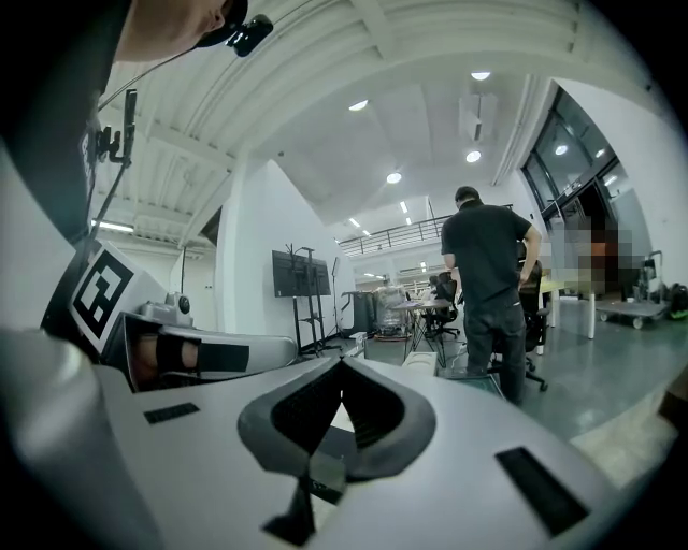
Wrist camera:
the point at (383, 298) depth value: 2.91 metres
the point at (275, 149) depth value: 1.22 metres
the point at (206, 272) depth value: 3.39 metres
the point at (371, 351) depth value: 2.39 metres
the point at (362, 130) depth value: 3.28 metres
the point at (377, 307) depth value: 3.08 metres
